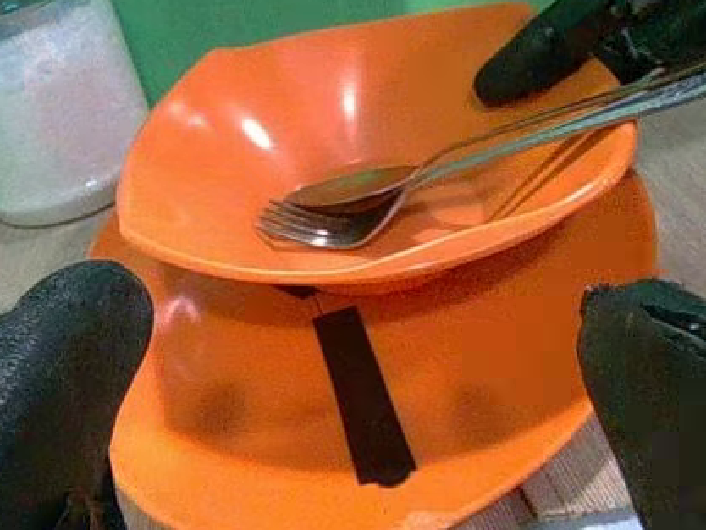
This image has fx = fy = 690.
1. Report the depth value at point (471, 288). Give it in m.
Its depth is about 0.268 m.
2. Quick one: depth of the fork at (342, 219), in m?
Approximately 0.300 m.
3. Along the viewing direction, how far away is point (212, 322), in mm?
Depth: 275 mm.
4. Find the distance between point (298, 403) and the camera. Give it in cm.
The camera is 24.0 cm from point (298, 403).
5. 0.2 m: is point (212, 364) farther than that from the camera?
Yes
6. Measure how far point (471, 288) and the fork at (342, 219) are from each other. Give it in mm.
Best guess: 66 mm.
